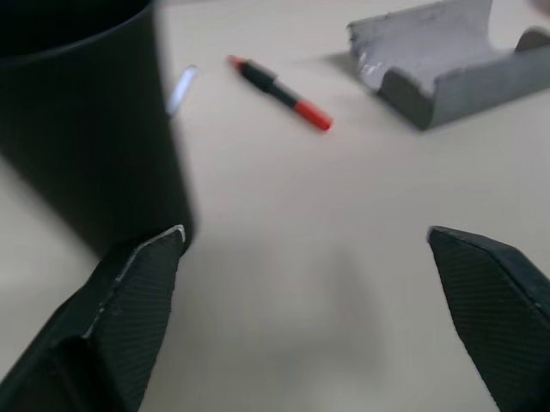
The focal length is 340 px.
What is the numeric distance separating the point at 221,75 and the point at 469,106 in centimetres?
20.3

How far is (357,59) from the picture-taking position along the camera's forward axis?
0.300 metres

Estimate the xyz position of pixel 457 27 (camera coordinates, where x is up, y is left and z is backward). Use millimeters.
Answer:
(175, -176, -325)

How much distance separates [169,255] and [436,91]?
0.214m

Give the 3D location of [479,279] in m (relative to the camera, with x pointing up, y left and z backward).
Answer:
(-0.016, -0.045, -0.074)

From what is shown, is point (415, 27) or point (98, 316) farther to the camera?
point (415, 27)

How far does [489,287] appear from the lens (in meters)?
0.071

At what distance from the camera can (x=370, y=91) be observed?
10.90 inches

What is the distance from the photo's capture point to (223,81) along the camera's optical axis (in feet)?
0.963

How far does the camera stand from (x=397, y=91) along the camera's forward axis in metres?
0.258

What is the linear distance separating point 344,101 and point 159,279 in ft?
0.749

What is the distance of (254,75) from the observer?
0.290 m

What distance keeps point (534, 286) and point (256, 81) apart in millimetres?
263

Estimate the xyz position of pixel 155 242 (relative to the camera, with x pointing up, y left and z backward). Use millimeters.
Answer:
(-8, 29, -80)

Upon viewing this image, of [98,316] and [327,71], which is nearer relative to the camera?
[98,316]

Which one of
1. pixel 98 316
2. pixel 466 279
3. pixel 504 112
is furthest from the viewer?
pixel 504 112

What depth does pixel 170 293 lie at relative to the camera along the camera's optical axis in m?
0.087

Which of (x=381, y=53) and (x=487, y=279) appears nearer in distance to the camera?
(x=487, y=279)

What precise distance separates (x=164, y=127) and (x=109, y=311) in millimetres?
82

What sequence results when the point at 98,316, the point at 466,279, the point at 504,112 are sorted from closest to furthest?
the point at 98,316
the point at 466,279
the point at 504,112

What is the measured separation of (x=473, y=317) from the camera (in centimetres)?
7.7

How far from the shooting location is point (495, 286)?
69 millimetres
